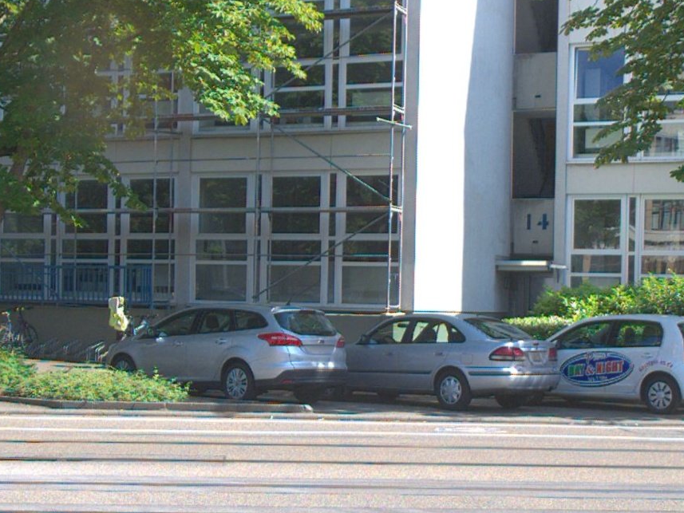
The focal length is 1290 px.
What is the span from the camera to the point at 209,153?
2968 centimetres

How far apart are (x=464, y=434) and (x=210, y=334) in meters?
5.61

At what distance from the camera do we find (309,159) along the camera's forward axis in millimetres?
28565

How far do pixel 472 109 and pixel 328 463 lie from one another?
66.1 ft

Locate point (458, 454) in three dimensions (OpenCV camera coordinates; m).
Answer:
(1.21, 1.96, 13.32)

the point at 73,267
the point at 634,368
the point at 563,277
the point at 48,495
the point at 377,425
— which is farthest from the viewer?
the point at 563,277

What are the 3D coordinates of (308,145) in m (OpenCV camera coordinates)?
(-0.74, -2.34, 28.77)

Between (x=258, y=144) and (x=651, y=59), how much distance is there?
9.98 m

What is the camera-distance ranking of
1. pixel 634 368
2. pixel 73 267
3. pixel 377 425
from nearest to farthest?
pixel 377 425
pixel 634 368
pixel 73 267

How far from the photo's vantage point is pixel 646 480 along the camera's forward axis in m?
11.7

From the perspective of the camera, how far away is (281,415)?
58.6 ft

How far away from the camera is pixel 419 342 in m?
20.1

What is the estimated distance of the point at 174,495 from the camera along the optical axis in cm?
1018

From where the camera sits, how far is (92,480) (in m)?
10.9

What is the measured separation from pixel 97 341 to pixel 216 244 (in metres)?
4.00

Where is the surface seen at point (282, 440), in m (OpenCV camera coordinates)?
(-0.66, 1.96, 14.35)

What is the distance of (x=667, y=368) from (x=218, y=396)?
23.4ft

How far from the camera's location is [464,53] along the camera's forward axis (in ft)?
101

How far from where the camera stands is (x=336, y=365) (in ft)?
64.2

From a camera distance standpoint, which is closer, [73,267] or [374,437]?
[374,437]

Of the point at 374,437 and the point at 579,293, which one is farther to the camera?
the point at 579,293

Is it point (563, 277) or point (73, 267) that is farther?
point (563, 277)

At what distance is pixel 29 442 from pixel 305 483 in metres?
4.06
